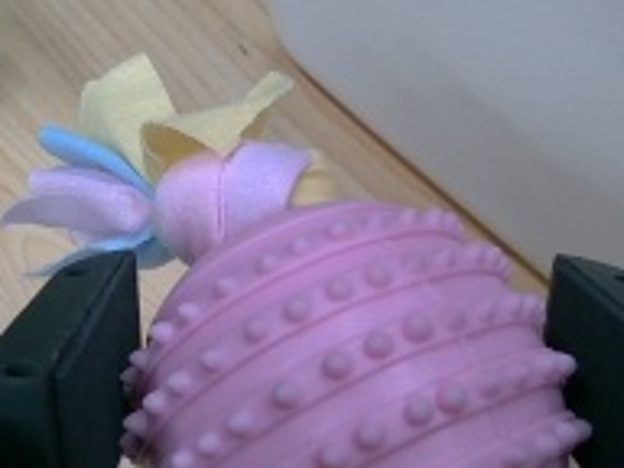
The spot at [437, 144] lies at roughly 218 millimeters from the camera.
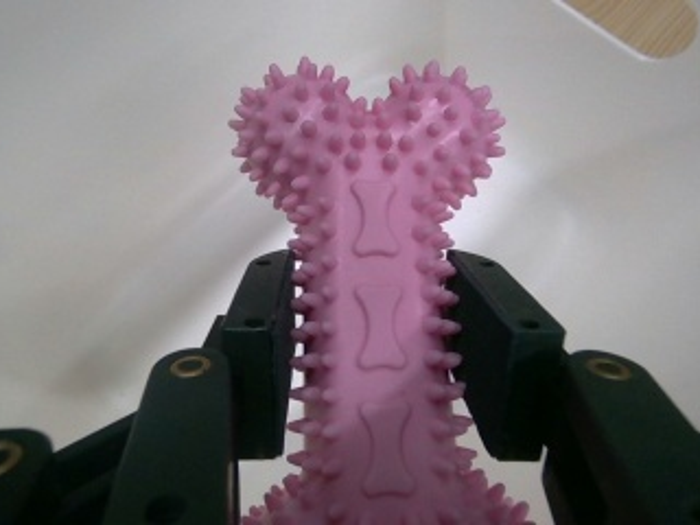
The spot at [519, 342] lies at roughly 71 millimeters from the camera.
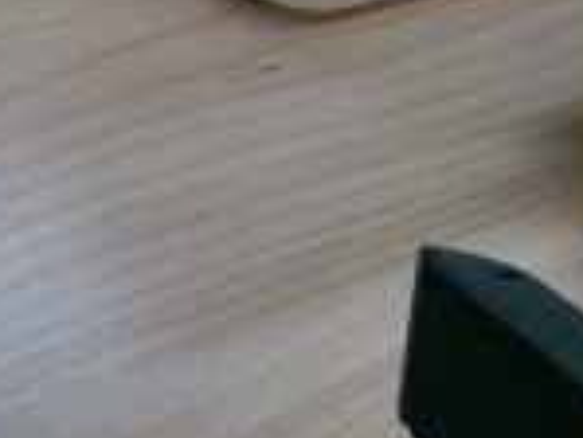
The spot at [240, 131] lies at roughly 216 millimeters from the camera.
